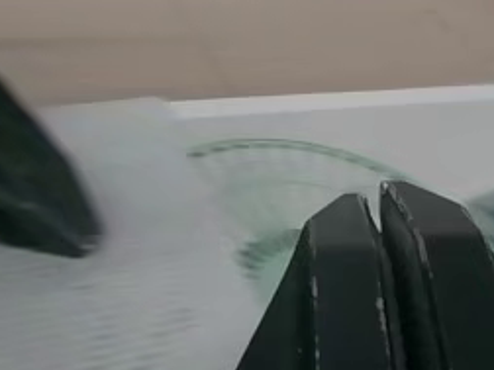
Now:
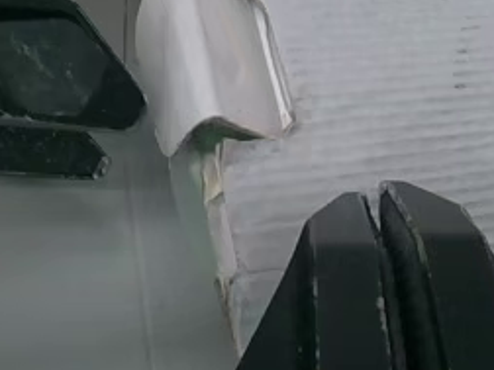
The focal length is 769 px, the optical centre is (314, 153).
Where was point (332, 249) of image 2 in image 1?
on the gripper
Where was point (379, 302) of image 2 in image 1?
on the gripper
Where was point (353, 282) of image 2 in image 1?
on the gripper
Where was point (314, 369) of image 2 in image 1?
on the gripper
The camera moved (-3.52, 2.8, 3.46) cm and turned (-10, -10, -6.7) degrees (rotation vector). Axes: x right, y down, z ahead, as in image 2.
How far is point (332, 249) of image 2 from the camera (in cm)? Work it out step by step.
Same point in image 1: it moves with the camera, so can't triangulate
Estimated depth ≈ 7.8 cm
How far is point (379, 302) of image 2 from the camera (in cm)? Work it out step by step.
Same point in image 1: it moves with the camera, so can't triangulate
Estimated depth ≈ 7.1 cm
